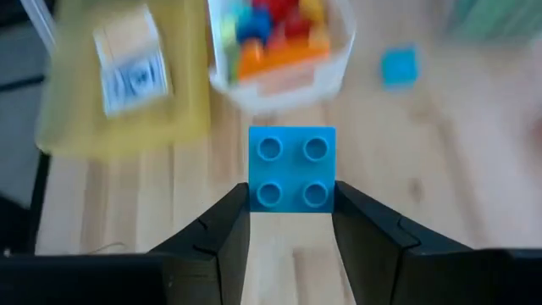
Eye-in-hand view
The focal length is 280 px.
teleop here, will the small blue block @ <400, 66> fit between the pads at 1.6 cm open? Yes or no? No.
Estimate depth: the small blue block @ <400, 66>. 28.4 cm.
